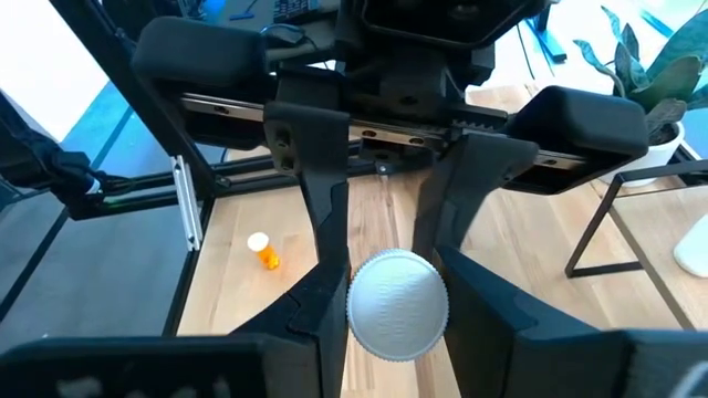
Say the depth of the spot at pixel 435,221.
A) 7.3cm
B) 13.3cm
B
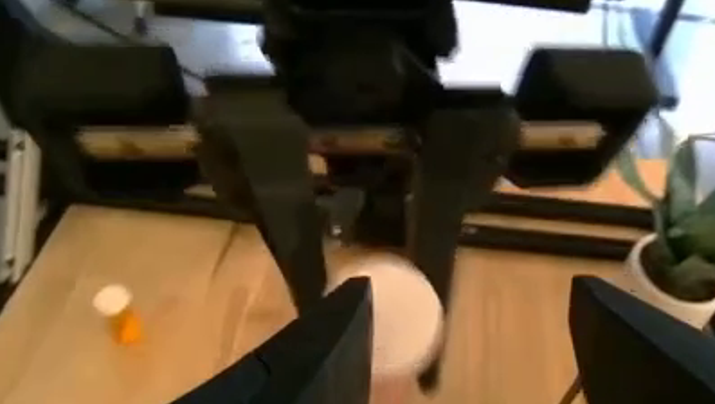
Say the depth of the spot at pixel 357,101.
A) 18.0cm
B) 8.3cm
A
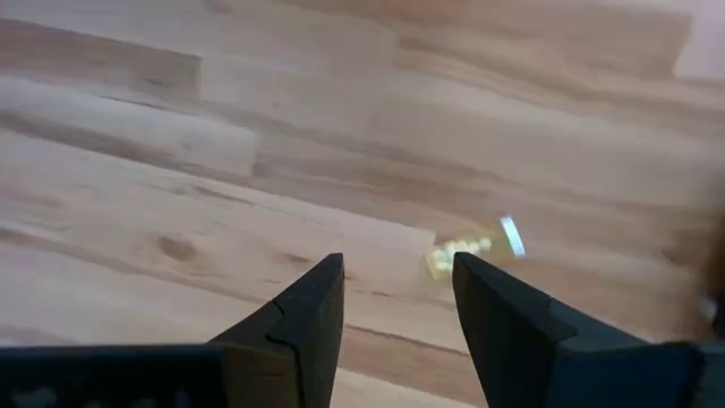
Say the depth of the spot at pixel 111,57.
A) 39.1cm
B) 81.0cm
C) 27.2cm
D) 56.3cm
C
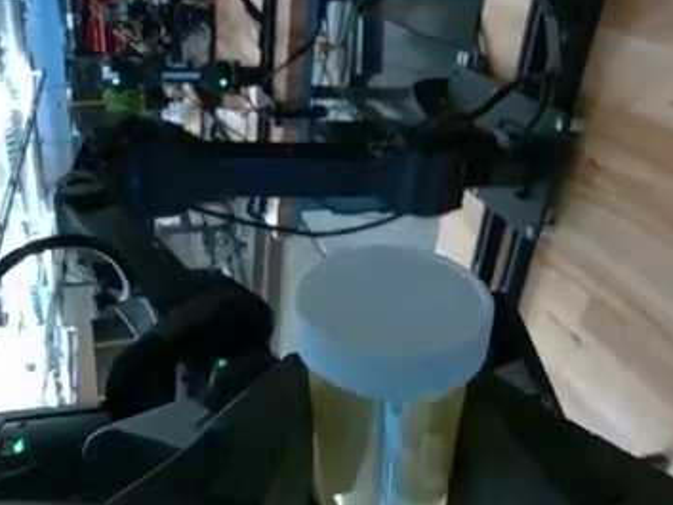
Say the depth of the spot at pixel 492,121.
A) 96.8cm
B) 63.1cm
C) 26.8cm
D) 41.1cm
B
